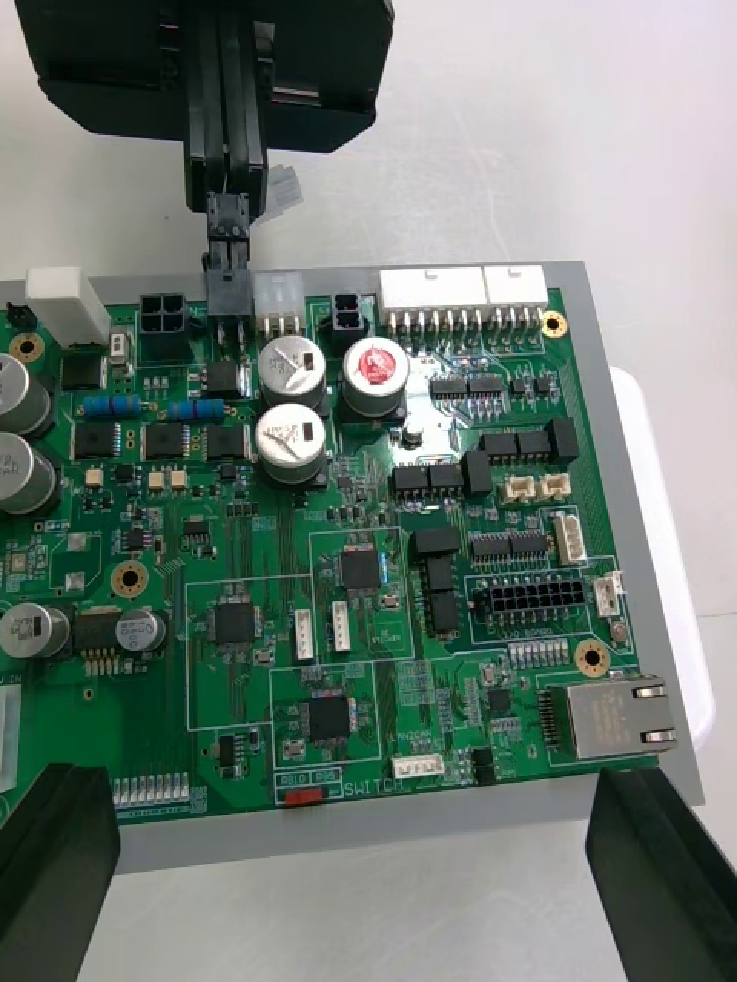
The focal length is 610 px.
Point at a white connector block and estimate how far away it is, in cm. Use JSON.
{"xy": [68, 304], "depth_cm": 15.3}
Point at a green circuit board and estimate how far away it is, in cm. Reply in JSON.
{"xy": [231, 700], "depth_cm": 14.8}
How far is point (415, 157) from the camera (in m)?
0.398
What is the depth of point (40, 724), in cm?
14.3
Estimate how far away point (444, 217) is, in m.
0.386
